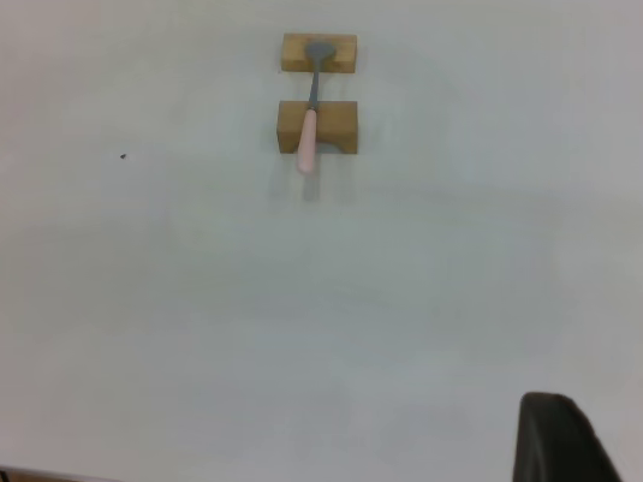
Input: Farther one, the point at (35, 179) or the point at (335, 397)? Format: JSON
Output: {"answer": "point at (35, 179)"}
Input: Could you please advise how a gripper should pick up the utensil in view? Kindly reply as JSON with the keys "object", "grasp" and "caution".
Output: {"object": "utensil", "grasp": "close gently around the middle of the handle", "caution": "lift straight up slowly so that nothing beneath it is knocked"}
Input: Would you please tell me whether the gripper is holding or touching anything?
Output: The gripper doesn't appear to be holding or touching anything.
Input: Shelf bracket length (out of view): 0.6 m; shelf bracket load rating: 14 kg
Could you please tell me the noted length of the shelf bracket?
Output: 0.6 m
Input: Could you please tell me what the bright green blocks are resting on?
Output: A pale surface, but the blocks are brown.
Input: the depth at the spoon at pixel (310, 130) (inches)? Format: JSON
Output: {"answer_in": 21.1}
